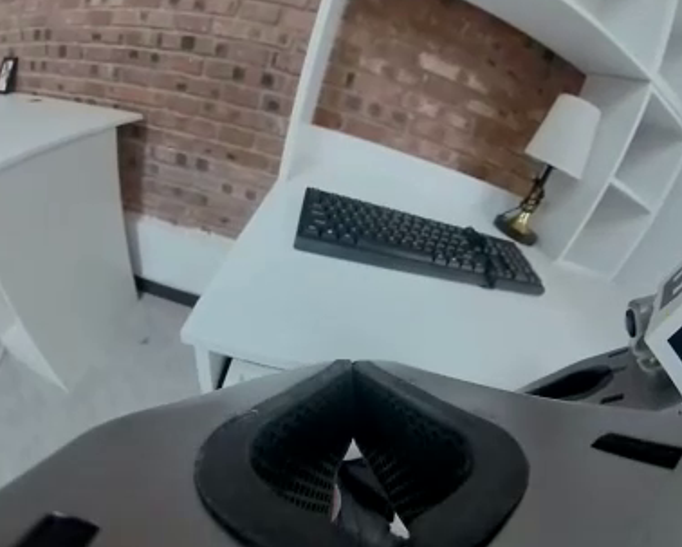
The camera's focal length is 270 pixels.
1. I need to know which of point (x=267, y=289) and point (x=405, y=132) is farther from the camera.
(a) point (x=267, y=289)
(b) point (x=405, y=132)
(b) point (x=405, y=132)
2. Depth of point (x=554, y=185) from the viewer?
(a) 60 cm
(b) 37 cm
(a) 60 cm
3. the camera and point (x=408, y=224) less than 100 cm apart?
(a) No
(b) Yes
(b) Yes
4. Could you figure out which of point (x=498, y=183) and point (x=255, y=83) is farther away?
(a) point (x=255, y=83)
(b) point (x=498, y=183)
(b) point (x=498, y=183)
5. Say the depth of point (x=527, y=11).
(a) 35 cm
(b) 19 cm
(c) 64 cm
(a) 35 cm
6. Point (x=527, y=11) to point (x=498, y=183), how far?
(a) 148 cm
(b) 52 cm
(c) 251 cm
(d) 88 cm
(b) 52 cm
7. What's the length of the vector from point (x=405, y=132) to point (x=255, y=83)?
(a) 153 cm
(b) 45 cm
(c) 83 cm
(b) 45 cm
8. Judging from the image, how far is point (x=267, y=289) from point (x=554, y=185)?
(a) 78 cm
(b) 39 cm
(a) 78 cm
